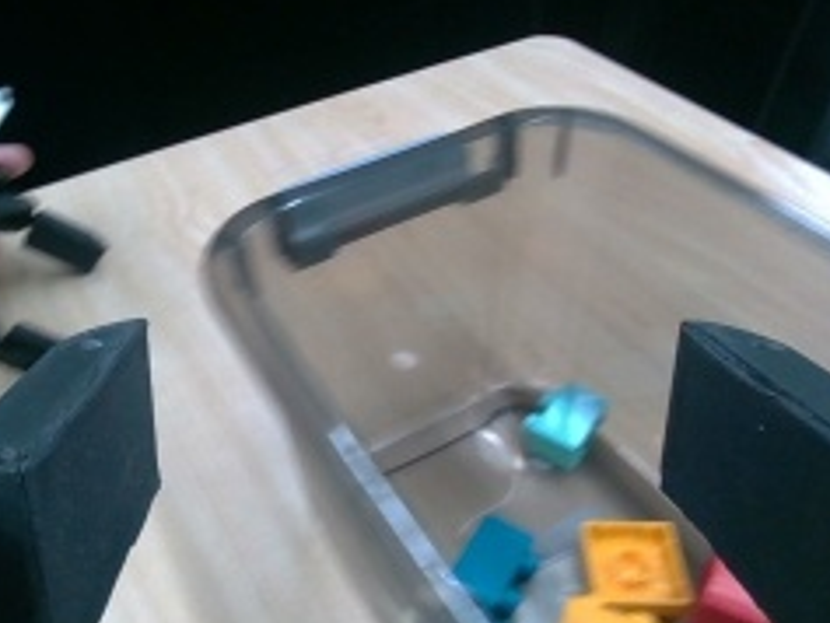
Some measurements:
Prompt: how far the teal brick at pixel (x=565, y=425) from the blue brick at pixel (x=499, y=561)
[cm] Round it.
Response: ~7 centimetres

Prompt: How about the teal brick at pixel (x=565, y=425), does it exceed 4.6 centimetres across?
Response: Nope

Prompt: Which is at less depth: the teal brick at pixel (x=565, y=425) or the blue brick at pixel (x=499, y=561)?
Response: The blue brick

